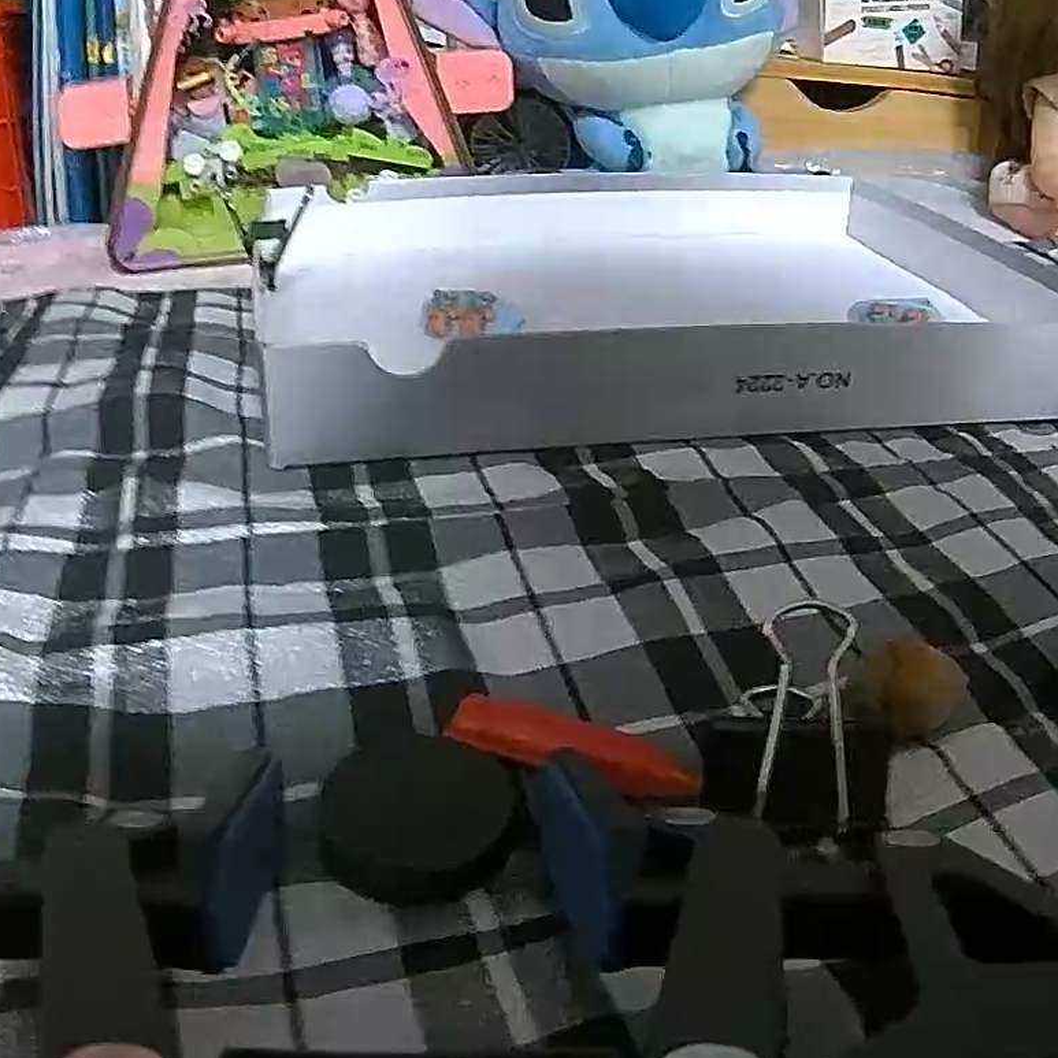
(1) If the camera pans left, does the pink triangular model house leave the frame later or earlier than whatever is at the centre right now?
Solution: later
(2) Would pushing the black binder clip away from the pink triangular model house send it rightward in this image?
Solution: yes
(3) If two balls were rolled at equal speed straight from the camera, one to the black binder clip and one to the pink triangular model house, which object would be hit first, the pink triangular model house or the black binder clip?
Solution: the black binder clip
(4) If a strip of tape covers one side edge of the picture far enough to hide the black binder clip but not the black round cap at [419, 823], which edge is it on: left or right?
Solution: right
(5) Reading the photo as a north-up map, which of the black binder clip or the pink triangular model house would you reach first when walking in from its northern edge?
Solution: the pink triangular model house
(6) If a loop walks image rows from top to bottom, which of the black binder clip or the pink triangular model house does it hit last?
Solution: the black binder clip
